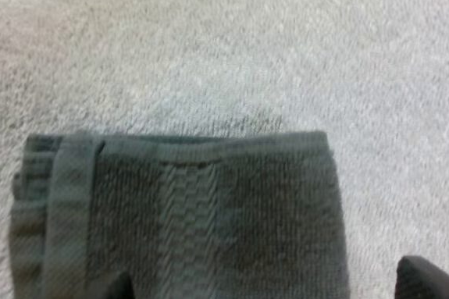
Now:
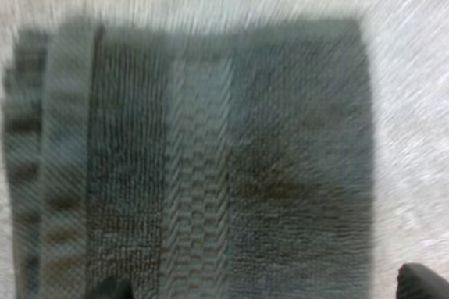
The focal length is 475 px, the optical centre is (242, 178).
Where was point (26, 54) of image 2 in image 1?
[34, 163]
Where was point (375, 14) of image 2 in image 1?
[344, 115]
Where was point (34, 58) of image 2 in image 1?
[41, 167]
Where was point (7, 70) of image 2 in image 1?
[16, 178]
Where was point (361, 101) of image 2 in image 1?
[332, 201]
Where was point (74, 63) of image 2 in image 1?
[76, 173]
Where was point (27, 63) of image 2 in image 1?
[35, 172]
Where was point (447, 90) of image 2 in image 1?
[413, 180]
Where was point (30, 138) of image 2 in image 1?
[36, 240]
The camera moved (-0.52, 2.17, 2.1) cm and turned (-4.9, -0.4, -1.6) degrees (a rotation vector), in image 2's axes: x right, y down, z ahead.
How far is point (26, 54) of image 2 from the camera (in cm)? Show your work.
Same point in image 1: (34, 163)
Lens distortion: small
Corrected for the turn = (34, 163) rotated by (4.9, 0.4, 1.6) degrees = (38, 116)
Parallax in y = 116 - 54 = 62 px
Pixels from centre = 116 - 178 = -62 px
Depth = (focal length * move down - pixels from centre * move ahead) / parallax = (475 * 2.17 - (-62) * 2.1) / 62 = (1030.75 - (-130.2)) / 62 = 1160.95 / 62 = 18.7 cm
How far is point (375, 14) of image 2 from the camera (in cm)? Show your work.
Same point in image 1: (344, 115)
Lens distortion: small
Corrected for the turn = (344, 115) rotated by (4.9, 0.4, 1.6) degrees = (351, 76)
Parallax in y = 76 - 14 = 62 px
Pixels from centre = 76 - 178 = -102 px
Depth = (focal length * move down - pixels from centre * move ahead) / parallax = (475 * 2.17 - (-102) * 2.1) / 62 = (1030.75 - (-214.2)) / 62 = 1244.95 / 62 = 20.1 cm
